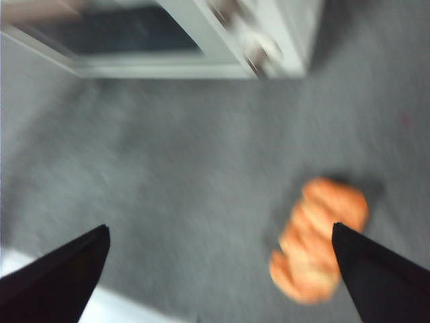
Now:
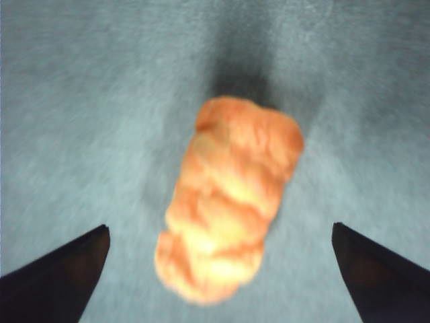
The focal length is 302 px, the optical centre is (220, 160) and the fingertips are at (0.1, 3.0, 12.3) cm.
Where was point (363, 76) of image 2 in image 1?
[408, 177]
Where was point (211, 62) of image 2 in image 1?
[317, 168]
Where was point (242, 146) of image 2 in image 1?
[330, 204]
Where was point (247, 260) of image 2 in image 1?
[330, 276]
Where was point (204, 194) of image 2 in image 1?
[305, 230]
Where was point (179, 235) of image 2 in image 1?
[286, 255]
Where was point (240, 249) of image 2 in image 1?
[326, 267]
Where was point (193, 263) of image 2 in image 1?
[293, 273]
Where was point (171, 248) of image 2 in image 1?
[280, 264]
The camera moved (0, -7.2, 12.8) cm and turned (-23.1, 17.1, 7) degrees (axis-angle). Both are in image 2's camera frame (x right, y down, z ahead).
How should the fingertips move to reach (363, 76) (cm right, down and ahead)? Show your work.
Same point in image 1: (408, 177)
Lens distortion: small
With the camera's turn undone = (408, 177) rotated by (23.1, -17.1, -7) degrees = (301, 39)
Disparity in x = 301 - 363 = -62 px
Pixels from centre = 301 - 220 = 81 px
Depth = (focal length * move right - pixels from centre * move ahead) / disparity = (302 * 0 - 81 * 12.8) / (-62) = (0 - 1036.8) / (-62) = -1036.8 / (-62) = 16.7 cm
Right of the camera = (x - centre x) * depth / focal length = (363 - 220) * 16.7 / 302 = 7.9 cm
Down from the camera = (y - centre y) * depth / focal length = (76 - 160) * 16.7 / 302 = -4.6 cm
From the fingertips = (right, down, depth) - fingertips = (7.9, -4.6, 16.7) - (0.1, 3.0, 12.3) = (7.8, -7.6, 4.4) cm
If I closed now, would that point be between the fingertips? no
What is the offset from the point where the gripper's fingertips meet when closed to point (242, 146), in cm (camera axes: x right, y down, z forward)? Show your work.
Same point in image 1: (330, 204)
Lens distortion: small
With the camera's turn undone = (330, 204) rotated by (23.1, -17.1, -7) degrees = (233, 73)
Disparity in y = 73 - 146 = -73 px
Pixels from centre = 73 - 160 = -87 px
Depth = (focal length * move down - pixels from centre * move ahead) / disparity = (302 * (-7.2) - (-87) * 12.8) / (-73) = (-2174.4 - (-1113.6)) / (-73) = -1060.8 / (-73) = 14.5 cm
Right of the camera = (x - centre x) * depth / focal length = (242 - 220) * 14.5 / 302 = 1.1 cm
Down from the camera = (y - centre y) * depth / focal length = (146 - 160) * 14.5 / 302 = -0.7 cm
From the fingertips = (right, down, depth) - fingertips = (1.1, -0.7, 14.5) - (0.1, 3.0, 12.3) = (1.0, -3.7, 2.2) cm
If I closed now, would that point be between the fingertips? no
